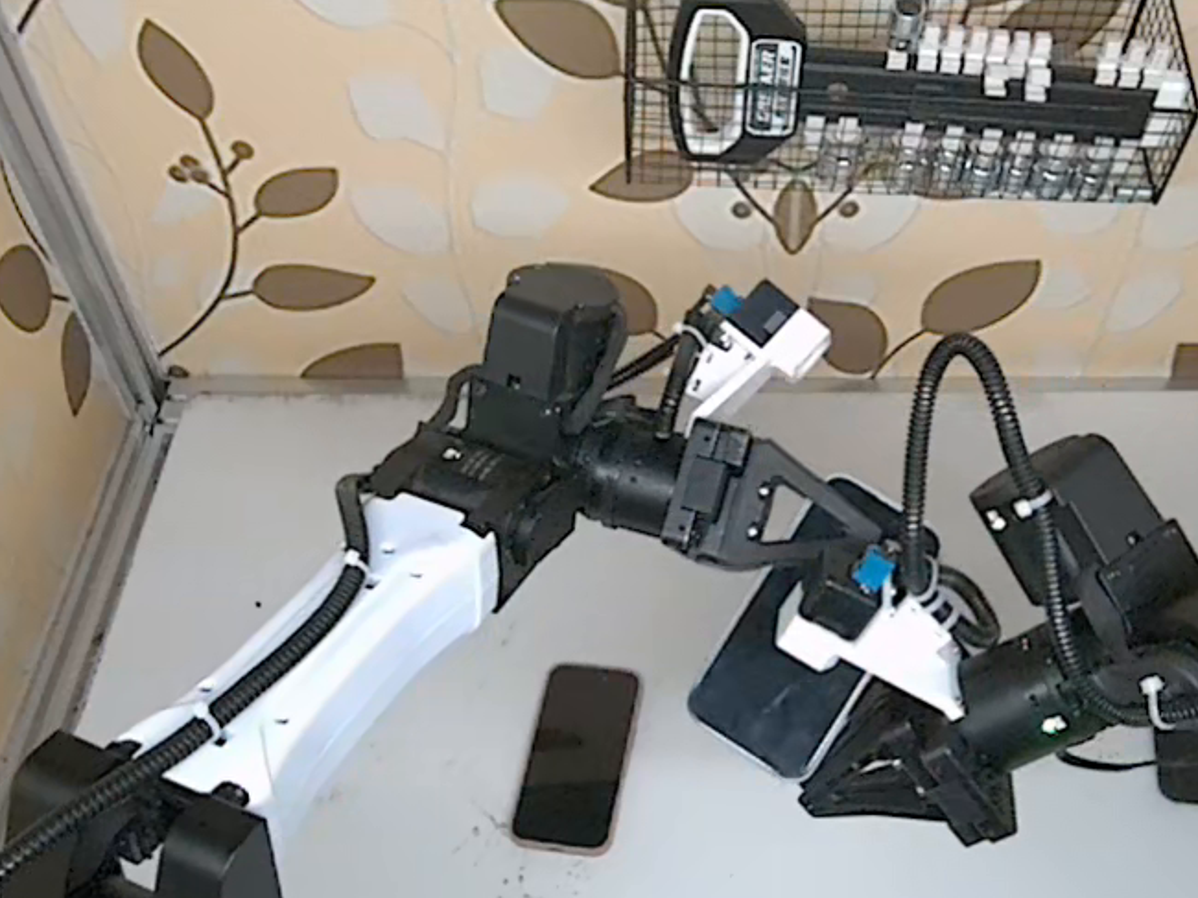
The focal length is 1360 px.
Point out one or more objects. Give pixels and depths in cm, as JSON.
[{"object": "phone in pink case", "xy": [574, 779], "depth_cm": 96.9}, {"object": "black tool in basket", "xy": [747, 85], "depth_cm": 85.3}]
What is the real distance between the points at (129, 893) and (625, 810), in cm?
49.2
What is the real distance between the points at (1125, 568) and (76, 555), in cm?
93.4
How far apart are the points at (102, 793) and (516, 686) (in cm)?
57.6
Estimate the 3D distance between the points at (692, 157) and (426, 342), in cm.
42.8
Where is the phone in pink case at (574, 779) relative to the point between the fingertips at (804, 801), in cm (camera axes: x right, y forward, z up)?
-14.5, 27.5, -4.0
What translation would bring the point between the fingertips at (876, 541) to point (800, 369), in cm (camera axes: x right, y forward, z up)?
-3.7, 1.7, 8.9
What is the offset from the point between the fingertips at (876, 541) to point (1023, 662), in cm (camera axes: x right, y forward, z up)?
5.9, -6.9, -5.5
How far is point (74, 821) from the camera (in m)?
0.470
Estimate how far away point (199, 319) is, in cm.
121.8
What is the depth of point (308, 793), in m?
0.521
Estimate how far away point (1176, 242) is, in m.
1.139
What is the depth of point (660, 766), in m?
0.993
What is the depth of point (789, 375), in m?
0.704
